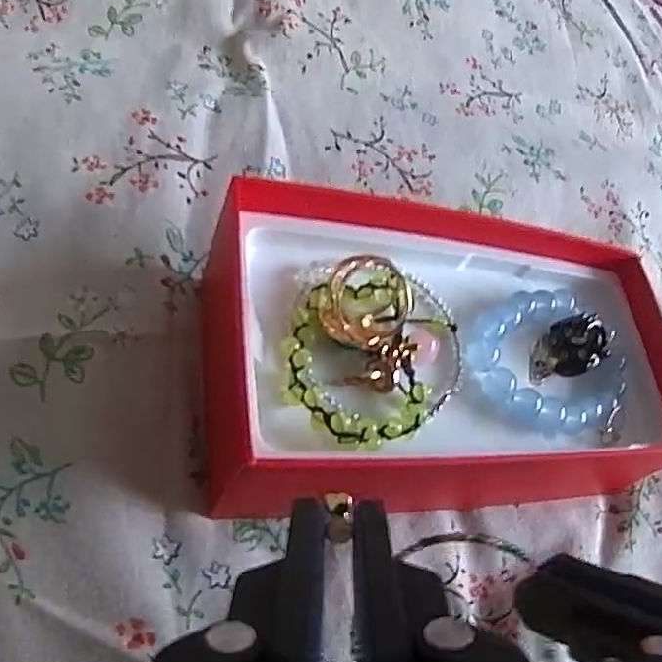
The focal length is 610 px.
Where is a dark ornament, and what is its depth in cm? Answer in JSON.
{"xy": [572, 344], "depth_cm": 21.9}
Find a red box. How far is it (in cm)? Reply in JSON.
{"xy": [440, 482], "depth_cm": 17.7}
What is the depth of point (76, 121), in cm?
22.5
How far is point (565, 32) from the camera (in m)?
0.372
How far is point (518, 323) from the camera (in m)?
0.218
